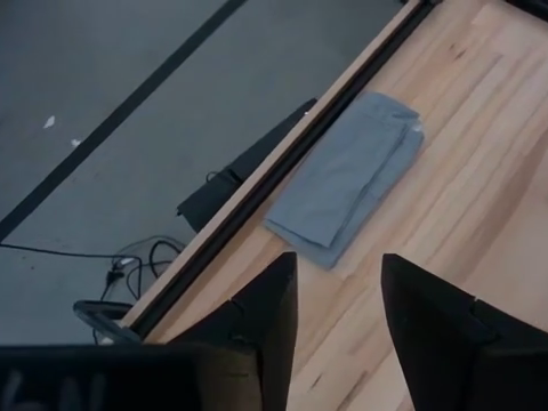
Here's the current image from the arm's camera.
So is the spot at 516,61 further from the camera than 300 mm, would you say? Yes.
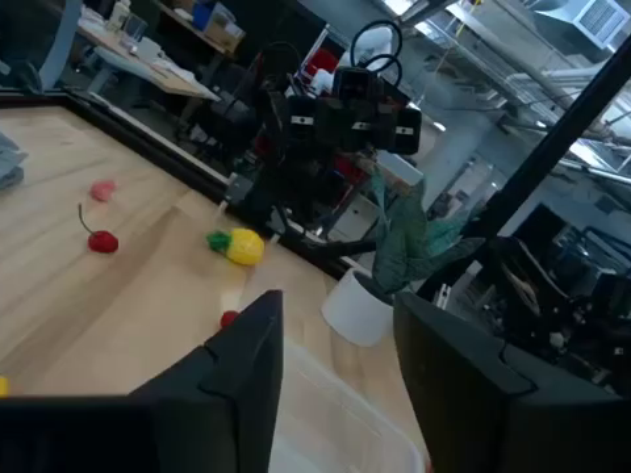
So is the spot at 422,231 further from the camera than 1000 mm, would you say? No.
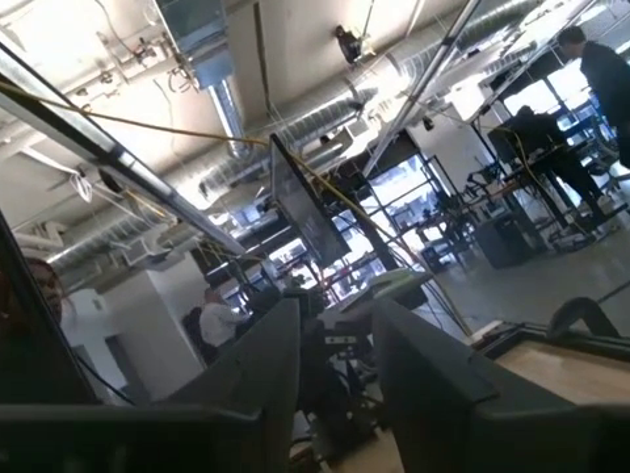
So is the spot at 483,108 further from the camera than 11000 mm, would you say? No.
